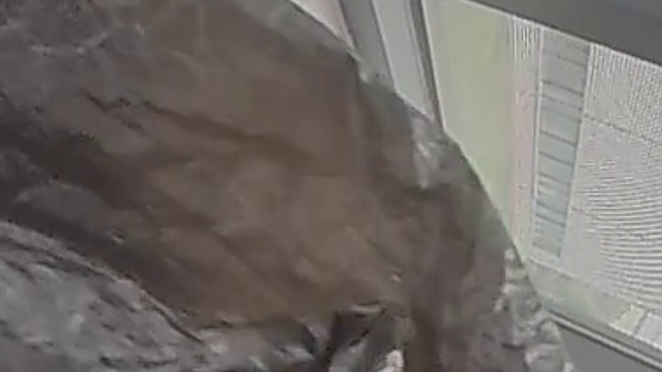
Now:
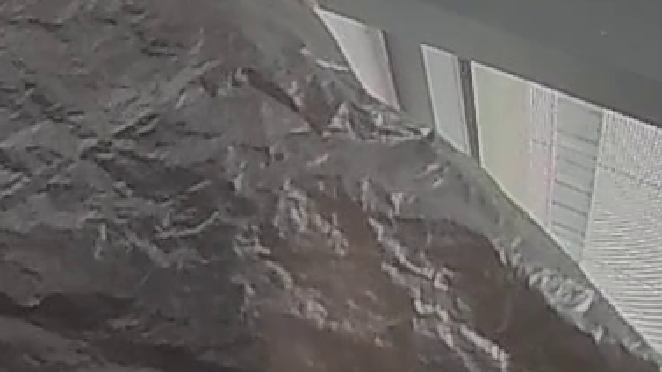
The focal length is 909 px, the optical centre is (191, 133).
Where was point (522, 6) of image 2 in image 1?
out of view
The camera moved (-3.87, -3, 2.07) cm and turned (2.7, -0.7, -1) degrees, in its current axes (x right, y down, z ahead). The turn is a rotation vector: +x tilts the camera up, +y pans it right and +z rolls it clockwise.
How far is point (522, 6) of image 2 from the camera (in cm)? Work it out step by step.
In image 1: out of view, so can't triangulate
Depth by eye ≈ 64.7 cm
